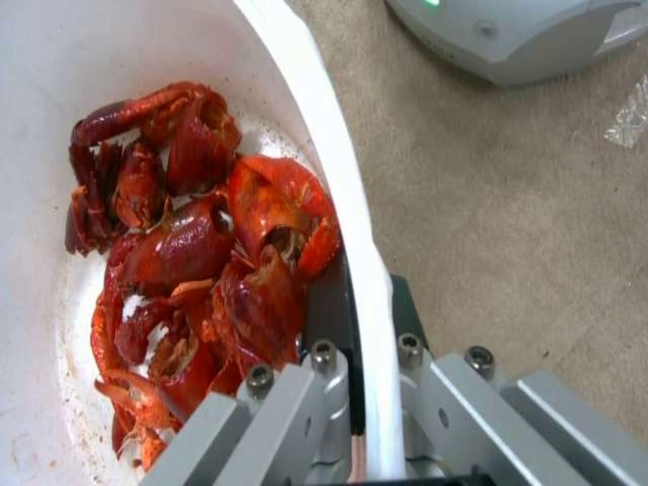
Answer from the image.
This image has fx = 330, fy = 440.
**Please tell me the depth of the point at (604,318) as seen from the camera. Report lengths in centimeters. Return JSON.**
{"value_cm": 57}

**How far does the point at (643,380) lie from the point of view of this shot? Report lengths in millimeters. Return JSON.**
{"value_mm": 561}

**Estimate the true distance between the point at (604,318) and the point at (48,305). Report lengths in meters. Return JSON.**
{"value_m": 0.77}

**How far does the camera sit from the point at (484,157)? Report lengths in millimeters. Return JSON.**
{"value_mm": 634}

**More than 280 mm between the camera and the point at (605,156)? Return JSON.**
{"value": true}

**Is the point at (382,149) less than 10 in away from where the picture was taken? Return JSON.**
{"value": false}

